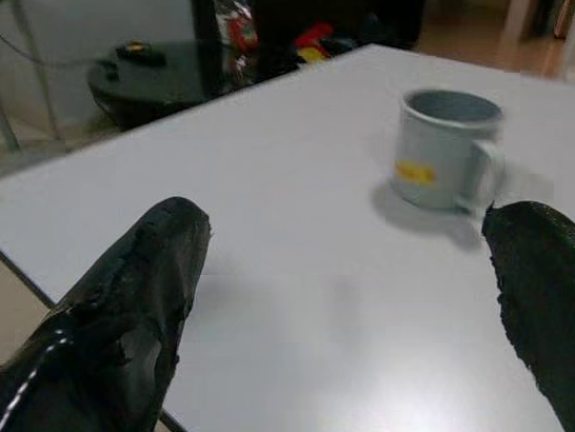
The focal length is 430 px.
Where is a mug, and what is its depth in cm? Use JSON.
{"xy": [448, 154], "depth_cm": 29.9}
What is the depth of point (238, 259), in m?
0.279
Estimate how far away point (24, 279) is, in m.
0.267
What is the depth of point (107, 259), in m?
0.070
